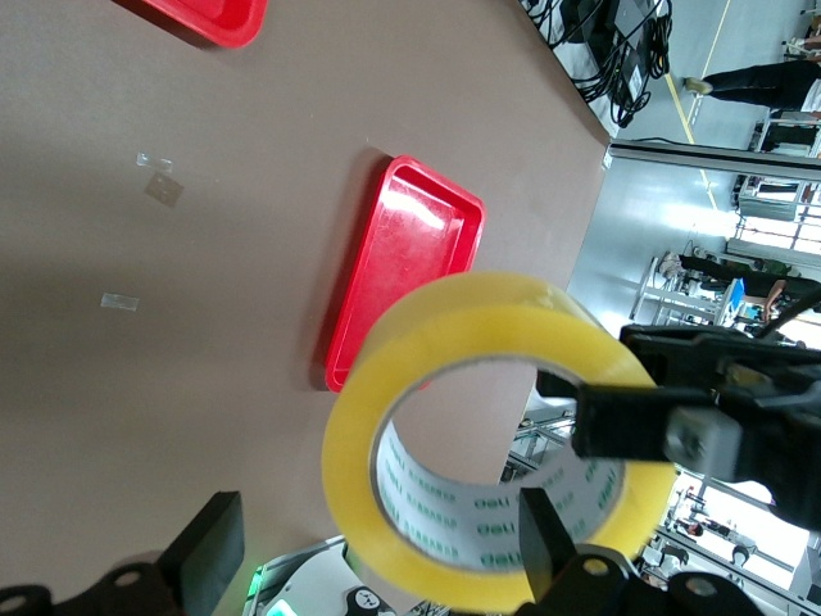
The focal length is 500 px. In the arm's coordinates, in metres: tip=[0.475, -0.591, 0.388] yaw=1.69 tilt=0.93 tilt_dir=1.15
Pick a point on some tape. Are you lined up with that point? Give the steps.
Tape: pixel (438, 535)
Spot straight below the gripper: (20, 241)
Offset right in the image ≈ 0.039 m
Offset up in the image ≈ -0.066 m
Image right, in the arm's axes = (cos(yaw), sin(yaw)) = (cos(1.69), sin(1.69)) = (-0.119, 0.993)
Image up, in the arm's axes = (-sin(yaw), cos(yaw)) = (-0.993, -0.119)
Move = offset right × image right + offset up × image up = 0.039 × (-0.119, 0.993) + (-0.066) × (-0.993, -0.119) = (0.061, 0.047) m
New position = tip + move = (0.475, -0.591) + (0.061, 0.047) = (0.536, -0.544) m
Distance to move = √(0.061² + 0.047²) = 0.077 m
Lined up (within 0.02 m)? 0.077 ≥ 0.02, so no
